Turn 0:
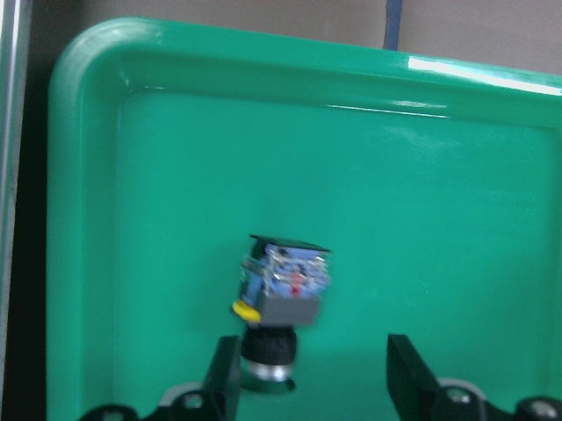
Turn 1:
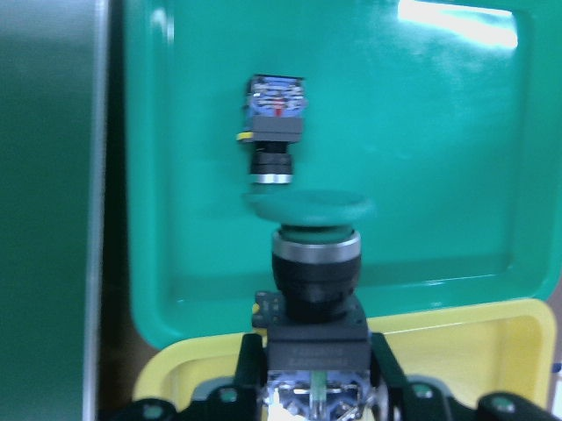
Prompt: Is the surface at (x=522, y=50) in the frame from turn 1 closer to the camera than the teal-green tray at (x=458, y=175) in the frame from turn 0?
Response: nope

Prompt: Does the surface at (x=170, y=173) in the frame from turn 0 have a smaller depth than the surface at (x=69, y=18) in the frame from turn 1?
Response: nope

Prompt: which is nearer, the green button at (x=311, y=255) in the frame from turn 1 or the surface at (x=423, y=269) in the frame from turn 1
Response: the green button at (x=311, y=255) in the frame from turn 1

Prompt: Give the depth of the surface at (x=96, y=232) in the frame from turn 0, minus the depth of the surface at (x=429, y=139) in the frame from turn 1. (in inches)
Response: -4.8 inches

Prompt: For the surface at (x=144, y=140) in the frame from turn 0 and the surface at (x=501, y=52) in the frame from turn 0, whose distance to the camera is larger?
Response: the surface at (x=501, y=52) in the frame from turn 0

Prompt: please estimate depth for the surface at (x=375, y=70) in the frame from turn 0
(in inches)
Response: 7.9 inches

